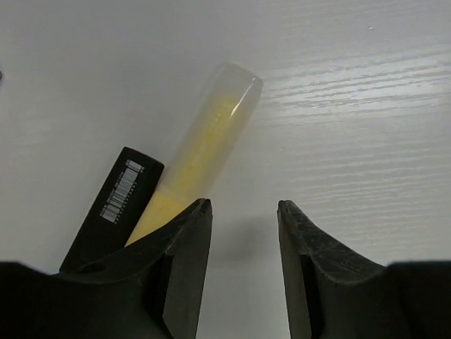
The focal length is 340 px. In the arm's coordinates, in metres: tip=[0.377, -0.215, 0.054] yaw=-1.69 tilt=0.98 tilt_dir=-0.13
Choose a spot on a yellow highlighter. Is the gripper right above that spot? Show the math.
Yellow highlighter: at (235, 89)
Where the gripper would land: (244, 205)
Error right in the image ≈ -0.005 m
Error up in the image ≈ 0.061 m
Image right, in the arm's axes = (cos(yaw), sin(yaw)) = (cos(-1.69), sin(-1.69)) = (-0.119, -0.993)
Image up, in the arm's axes = (-sin(yaw), cos(yaw)) = (0.993, -0.119)
Move = error right × image right + error up × image up = -0.005 × (-0.119, -0.993) + 0.061 × (0.993, -0.119) = (0.061, -0.002) m
New position = tip + move = (0.377, -0.215) + (0.061, -0.002) = (0.438, -0.217) m
Length of the move = √(0.061² + (-0.002)²) = 0.061 m
Lined up (within 0.02 m)? 0.061 ≥ 0.02, so no
